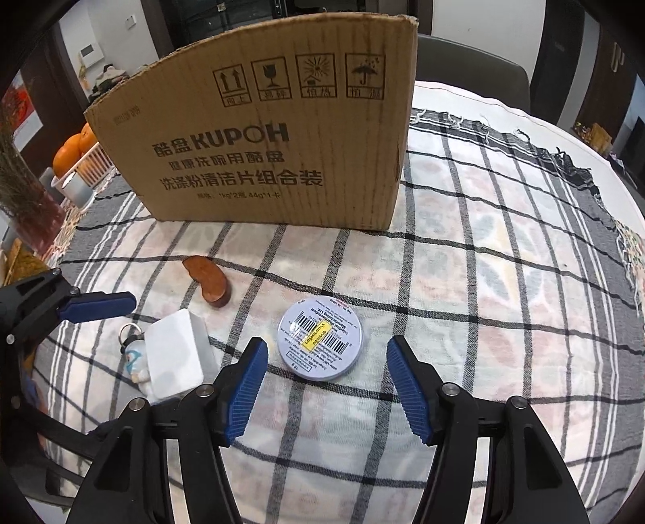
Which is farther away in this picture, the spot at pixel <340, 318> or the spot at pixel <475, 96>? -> The spot at pixel <475, 96>, by depth.
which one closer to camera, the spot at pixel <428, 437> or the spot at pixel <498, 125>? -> The spot at pixel <428, 437> is nearer.
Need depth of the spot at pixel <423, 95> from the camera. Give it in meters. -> The camera is 0.328 m from the spot at pixel <423, 95>.
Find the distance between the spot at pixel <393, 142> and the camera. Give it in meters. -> The camera is 0.111 m from the spot at pixel <393, 142>.
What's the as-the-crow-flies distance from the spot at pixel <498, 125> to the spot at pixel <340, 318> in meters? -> Close to 0.420 m.
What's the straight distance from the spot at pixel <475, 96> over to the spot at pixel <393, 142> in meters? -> Around 0.475 m, point to point.
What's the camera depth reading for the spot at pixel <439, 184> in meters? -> Roughly 0.211 m.
